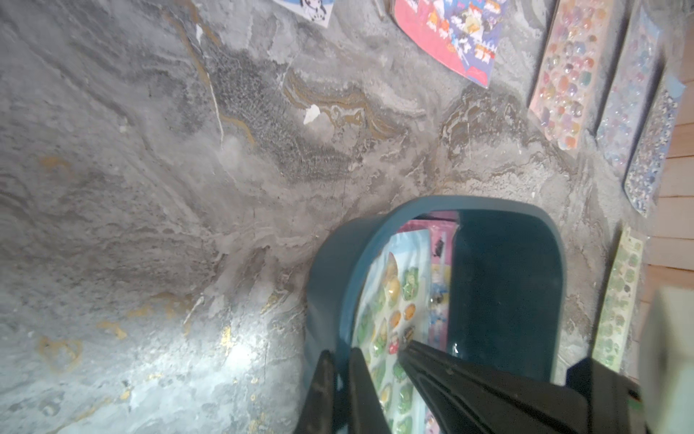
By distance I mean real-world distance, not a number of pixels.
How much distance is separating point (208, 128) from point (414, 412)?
0.203 meters

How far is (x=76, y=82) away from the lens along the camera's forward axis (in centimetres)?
9.8

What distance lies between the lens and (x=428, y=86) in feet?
0.571

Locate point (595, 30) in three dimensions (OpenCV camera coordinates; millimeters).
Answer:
(271, -191, 258)

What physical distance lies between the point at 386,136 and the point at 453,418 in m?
0.154

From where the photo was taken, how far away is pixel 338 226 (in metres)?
0.153

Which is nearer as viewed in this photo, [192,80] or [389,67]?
[192,80]

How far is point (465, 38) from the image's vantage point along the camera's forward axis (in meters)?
0.181

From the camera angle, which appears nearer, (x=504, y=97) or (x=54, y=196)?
(x=54, y=196)

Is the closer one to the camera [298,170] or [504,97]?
[298,170]

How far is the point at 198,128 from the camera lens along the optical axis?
0.384ft

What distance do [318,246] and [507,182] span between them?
18.9cm

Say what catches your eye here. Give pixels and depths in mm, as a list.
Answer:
- frog sheet (398, 300): 154 mm

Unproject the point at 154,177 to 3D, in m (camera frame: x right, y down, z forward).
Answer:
(-0.085, -0.019, 0.111)

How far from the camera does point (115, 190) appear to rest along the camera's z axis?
106mm

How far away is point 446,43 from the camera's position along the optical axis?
176 millimetres

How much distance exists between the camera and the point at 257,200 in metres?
0.131

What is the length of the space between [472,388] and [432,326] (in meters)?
0.055
